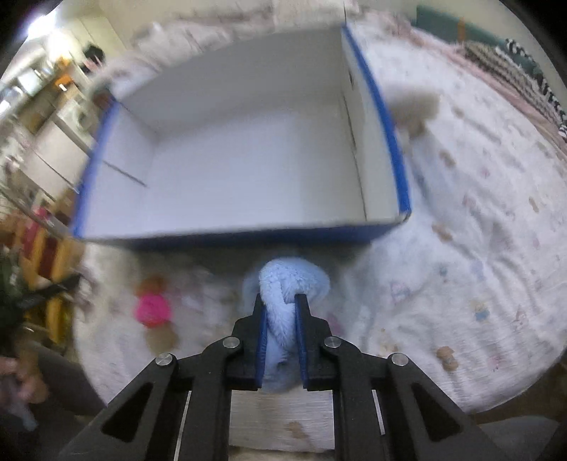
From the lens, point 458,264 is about 175 mm away.
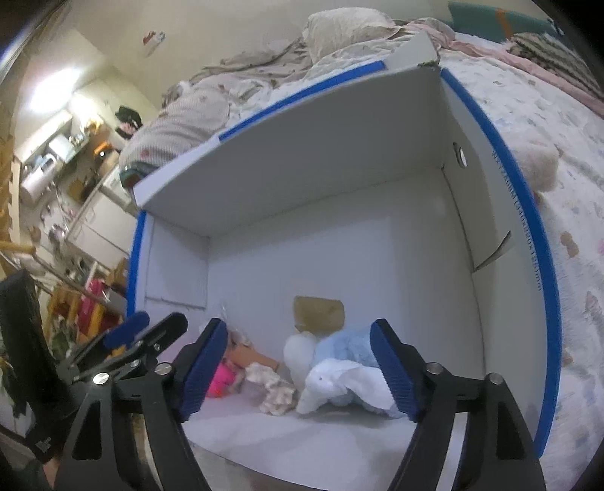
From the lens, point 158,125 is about 494 mm away.
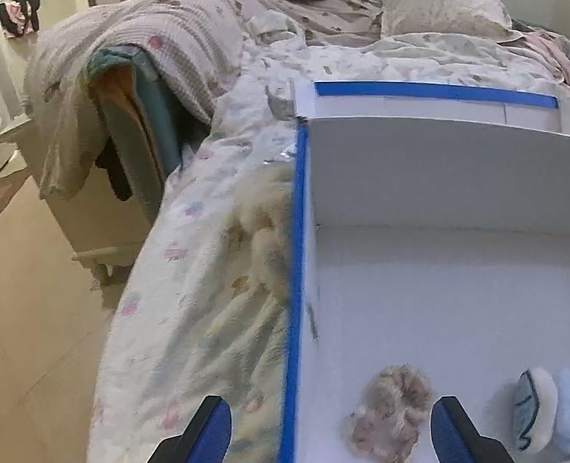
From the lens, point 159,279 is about 364 mm away.
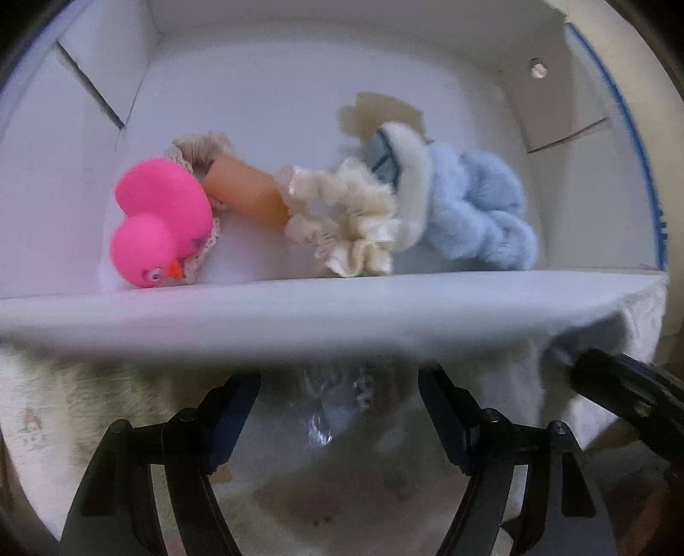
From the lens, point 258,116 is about 124 mm away.
